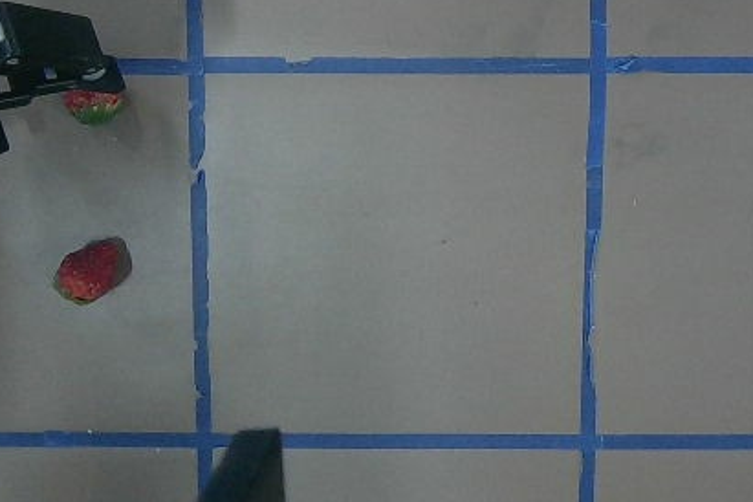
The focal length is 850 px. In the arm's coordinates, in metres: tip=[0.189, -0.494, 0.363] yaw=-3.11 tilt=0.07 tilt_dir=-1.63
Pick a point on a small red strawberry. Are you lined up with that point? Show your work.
Small red strawberry: at (96, 268)
Going straight down, the gripper lands at: (495, 211)
Gap right in the image ≈ -0.239 m
Gap up in the image ≈ -0.025 m
Image right, in the arm's axes = (cos(yaw), sin(yaw)) = (cos(-3.11), sin(-3.11)) = (-1.000, -0.032)
Image up, in the arm's axes = (-sin(yaw), cos(yaw)) = (0.032, -1.000)
Move = gap right × image right + gap up × image up = -0.239 × (-1.000, -0.032) + (-0.025) × (0.032, -1.000) = (0.238, 0.033) m
Target = tip + move = (0.189, -0.494) + (0.238, 0.033) = (0.427, -0.461) m
Distance to move = √(0.238² + 0.033²) = 0.240 m
Lined up (within 0.02 m)? 0.240 ≥ 0.02, so no
